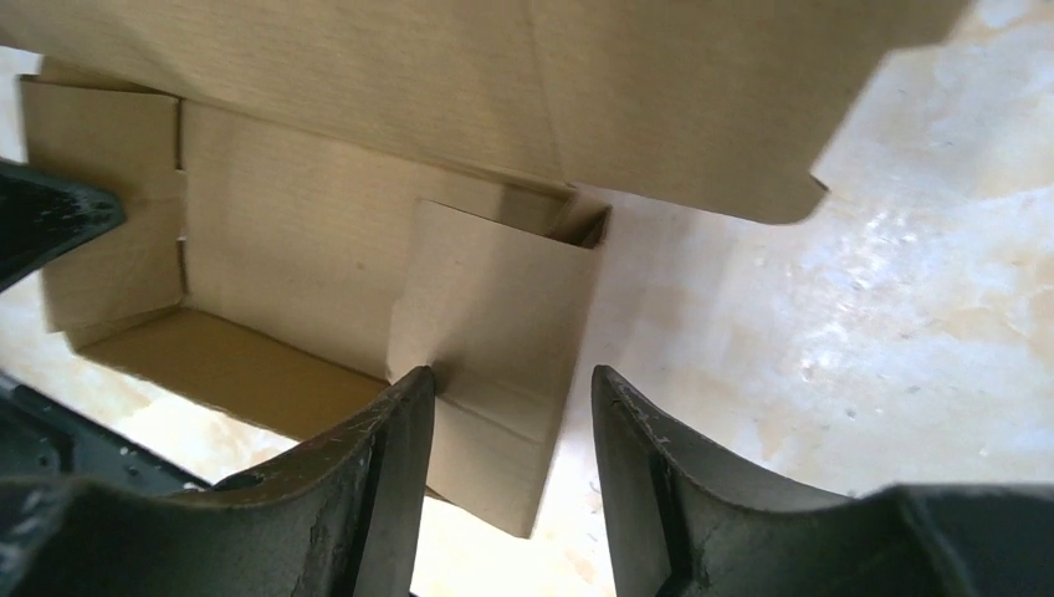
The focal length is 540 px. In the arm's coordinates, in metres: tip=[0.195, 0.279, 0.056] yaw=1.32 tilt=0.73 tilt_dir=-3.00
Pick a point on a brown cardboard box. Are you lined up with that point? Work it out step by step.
Brown cardboard box: at (229, 299)
Going straight down, the gripper lands at: (513, 376)
Offset right in the picture ≈ -0.143 m
Offset up in the picture ≈ 0.005 m
Picture right, in the arm's axes = (cos(yaw), sin(yaw)) = (cos(1.32), sin(1.32)) = (0.248, 0.969)
Picture up, in the arm's axes = (-sin(yaw), cos(yaw)) = (-0.969, 0.248)
Move = offset right * picture right + offset up * picture up = -0.143 * (0.248, 0.969) + 0.005 * (-0.969, 0.248) = (-0.040, -0.137) m
Target = tip + move = (0.195, 0.279) + (-0.040, -0.137) = (0.155, 0.142) m
Distance to move = sqrt((-0.040)^2 + (-0.137)^2) = 0.143 m
Lined up (within 0.02 m)? 0.143 >= 0.02, so no
